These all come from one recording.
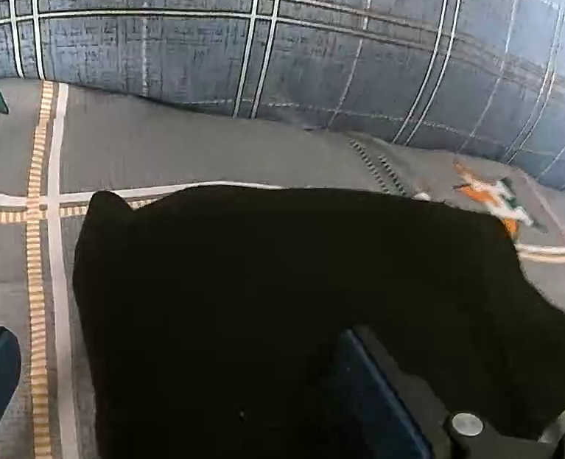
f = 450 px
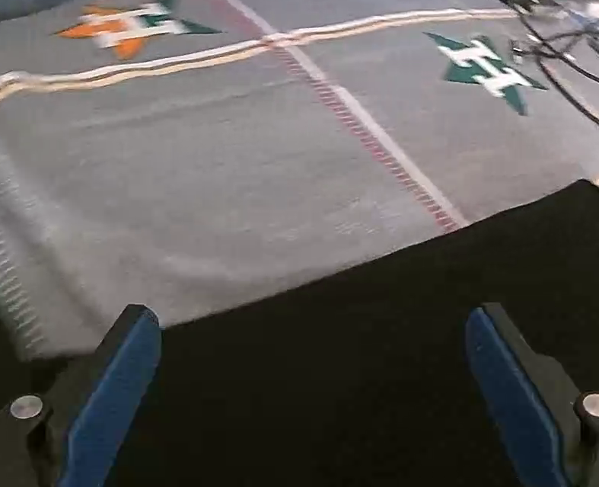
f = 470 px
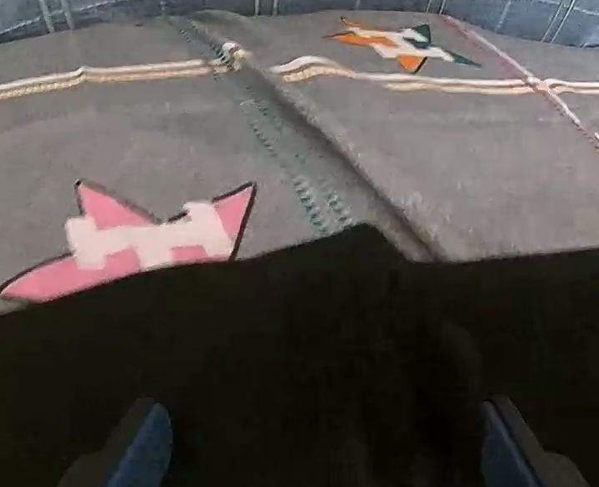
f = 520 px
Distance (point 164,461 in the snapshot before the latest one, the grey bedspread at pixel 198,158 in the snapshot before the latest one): 136 millimeters
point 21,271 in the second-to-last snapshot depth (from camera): 161 millimeters
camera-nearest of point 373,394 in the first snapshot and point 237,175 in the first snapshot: point 373,394 in the first snapshot
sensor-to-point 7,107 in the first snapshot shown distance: 233 millimeters
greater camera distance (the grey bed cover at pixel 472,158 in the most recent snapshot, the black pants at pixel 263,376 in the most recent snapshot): the grey bed cover
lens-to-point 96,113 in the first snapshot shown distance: 263 millimeters
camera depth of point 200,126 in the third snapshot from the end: 300 millimeters
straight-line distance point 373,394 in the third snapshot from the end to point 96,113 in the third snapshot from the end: 241 millimeters
